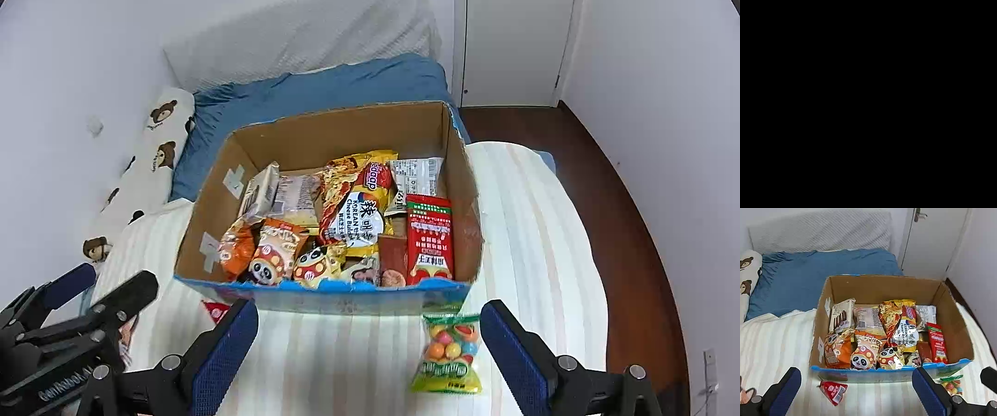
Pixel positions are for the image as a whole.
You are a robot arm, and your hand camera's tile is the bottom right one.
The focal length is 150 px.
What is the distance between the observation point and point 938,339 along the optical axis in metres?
0.36

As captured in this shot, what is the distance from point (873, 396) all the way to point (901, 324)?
7.22 inches

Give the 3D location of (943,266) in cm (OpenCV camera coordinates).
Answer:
(115.4, -72.4, 202.5)

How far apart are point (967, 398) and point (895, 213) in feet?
5.46

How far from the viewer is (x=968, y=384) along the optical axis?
0.985ft

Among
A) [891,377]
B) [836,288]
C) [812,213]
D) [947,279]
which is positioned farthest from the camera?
[947,279]

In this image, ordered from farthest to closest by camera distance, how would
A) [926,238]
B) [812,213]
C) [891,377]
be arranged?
[926,238]
[812,213]
[891,377]

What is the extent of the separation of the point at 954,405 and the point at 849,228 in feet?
5.10

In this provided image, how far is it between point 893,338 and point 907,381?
0.353 feet

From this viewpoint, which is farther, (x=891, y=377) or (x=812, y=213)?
(x=812, y=213)

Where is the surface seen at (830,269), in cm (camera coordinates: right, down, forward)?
(-30.1, -35.5, 116.3)

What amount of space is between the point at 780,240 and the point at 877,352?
4.966 ft

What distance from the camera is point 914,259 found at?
1863mm

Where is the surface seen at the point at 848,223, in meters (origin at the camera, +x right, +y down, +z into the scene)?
(-0.175, -0.882, 1.283)

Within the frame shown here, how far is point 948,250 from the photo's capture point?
1.80 meters

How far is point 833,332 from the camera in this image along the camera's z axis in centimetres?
34.2

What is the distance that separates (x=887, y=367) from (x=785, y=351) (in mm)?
255

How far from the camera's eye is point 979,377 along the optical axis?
311 millimetres

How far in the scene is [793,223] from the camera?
44.87 inches

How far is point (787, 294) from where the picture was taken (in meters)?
0.93

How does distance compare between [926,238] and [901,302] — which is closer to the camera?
[901,302]

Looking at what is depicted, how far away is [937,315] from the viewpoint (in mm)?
413

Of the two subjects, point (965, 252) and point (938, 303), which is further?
point (965, 252)
